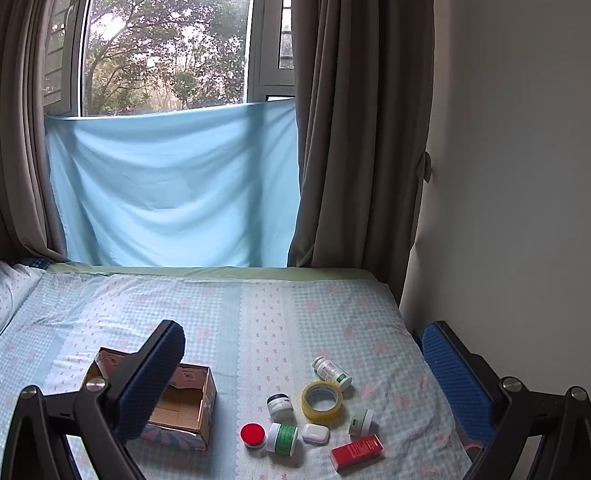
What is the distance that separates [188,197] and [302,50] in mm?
758

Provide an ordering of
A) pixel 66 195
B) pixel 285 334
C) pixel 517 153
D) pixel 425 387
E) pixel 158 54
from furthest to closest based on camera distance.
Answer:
pixel 66 195 > pixel 158 54 > pixel 285 334 > pixel 425 387 > pixel 517 153

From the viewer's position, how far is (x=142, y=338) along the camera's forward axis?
28.96 inches

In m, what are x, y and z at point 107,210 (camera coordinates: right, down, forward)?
(-0.919, -0.146, 1.156)

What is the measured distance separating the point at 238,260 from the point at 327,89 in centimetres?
87.4

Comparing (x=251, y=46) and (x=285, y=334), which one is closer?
(x=285, y=334)

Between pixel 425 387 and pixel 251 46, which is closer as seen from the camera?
pixel 425 387

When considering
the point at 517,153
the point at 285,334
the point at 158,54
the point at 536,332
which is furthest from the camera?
the point at 158,54

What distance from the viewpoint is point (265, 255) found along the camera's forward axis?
1.349m

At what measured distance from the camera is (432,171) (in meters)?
0.931

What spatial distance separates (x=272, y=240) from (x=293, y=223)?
0.421ft

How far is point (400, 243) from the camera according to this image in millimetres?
1066

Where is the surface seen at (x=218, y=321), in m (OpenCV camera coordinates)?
(-0.242, 0.254, 0.840)

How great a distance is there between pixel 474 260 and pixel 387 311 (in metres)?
0.346

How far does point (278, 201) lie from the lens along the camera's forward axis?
1.227 metres

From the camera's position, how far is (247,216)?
124.2 centimetres

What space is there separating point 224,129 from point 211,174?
19.5 centimetres

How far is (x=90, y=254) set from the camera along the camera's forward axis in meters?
1.273

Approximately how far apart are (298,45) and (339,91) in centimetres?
23.3

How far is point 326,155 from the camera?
92.4 cm

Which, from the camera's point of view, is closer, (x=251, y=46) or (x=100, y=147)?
(x=251, y=46)

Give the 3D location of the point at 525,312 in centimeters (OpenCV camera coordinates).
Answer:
(54.7, 17.2, 48.9)

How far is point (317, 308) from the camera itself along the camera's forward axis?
909 millimetres
